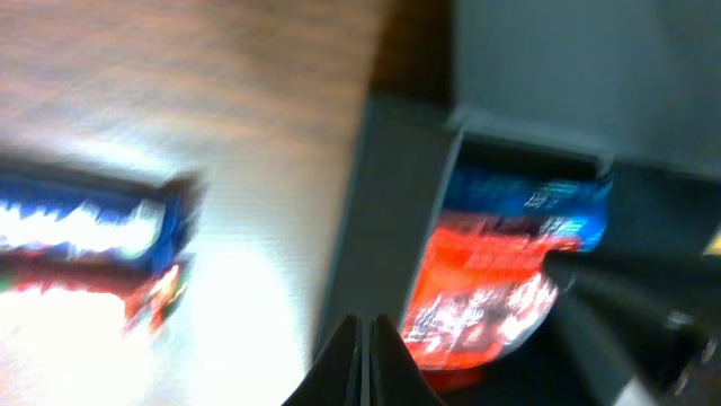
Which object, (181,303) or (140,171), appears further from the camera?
(181,303)

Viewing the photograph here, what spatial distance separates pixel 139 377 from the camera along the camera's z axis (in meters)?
0.207

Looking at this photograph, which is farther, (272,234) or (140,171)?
(272,234)

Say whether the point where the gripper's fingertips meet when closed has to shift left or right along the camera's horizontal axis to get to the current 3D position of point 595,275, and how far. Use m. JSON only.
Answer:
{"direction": "right", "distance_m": 0.095}

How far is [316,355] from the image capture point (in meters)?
0.246

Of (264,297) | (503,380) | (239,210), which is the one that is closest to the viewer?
(239,210)

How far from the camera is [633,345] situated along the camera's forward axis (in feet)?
0.484

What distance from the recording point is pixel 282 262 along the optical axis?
0.686 feet

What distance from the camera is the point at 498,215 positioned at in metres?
0.188

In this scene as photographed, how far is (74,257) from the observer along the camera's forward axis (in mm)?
156

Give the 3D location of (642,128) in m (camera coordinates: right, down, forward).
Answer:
(0.120, -0.032, 0.155)

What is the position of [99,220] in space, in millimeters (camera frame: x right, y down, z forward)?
(-109, 7, 150)

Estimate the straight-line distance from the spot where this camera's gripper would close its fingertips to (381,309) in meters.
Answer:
0.066

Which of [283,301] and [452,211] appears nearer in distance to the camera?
[452,211]

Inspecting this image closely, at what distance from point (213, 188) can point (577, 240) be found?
20.3 cm

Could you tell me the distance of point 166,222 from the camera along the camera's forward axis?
0.162m

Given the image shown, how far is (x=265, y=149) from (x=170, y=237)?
0.195 ft

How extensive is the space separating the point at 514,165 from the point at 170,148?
0.177m

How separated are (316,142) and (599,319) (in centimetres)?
15.4

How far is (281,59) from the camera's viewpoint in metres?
0.167

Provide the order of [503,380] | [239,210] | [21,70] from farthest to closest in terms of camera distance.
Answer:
[503,380] > [239,210] > [21,70]

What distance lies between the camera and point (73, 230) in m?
0.148

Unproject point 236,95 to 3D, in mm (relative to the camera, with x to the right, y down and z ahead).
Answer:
(-58, -49, 166)

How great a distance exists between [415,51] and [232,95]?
9.3cm

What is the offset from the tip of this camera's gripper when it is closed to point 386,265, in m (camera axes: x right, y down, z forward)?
(0.011, -0.007, 0.064)

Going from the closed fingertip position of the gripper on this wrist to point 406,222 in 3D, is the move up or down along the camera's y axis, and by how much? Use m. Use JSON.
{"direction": "up", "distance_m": 0.026}

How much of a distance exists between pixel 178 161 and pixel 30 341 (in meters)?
0.117
